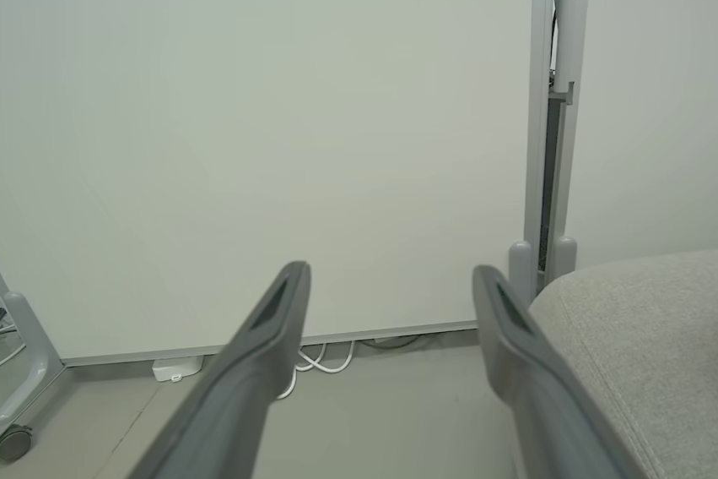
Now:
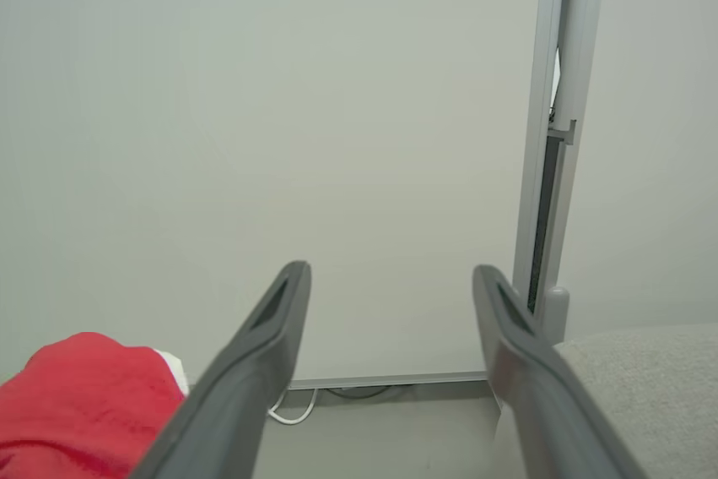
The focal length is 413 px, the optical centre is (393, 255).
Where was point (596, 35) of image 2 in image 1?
[588, 2]
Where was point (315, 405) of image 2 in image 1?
[353, 355]
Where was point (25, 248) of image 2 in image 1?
[95, 231]
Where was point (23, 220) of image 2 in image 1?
[91, 206]
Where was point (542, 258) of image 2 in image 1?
[551, 211]
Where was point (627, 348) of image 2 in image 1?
[617, 272]
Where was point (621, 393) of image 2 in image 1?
[609, 303]
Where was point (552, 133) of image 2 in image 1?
[552, 97]
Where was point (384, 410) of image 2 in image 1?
[414, 358]
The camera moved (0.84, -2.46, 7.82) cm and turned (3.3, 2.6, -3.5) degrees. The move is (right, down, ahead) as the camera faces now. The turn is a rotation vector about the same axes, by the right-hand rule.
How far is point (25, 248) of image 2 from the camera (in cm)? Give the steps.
Same point in image 1: (95, 231)
Lens distortion: too large to triangulate
Depth by eye: about 60.6 cm
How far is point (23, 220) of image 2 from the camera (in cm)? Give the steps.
Same point in image 1: (91, 206)
Lens distortion: too large to triangulate
Depth by eye: about 58.9 cm
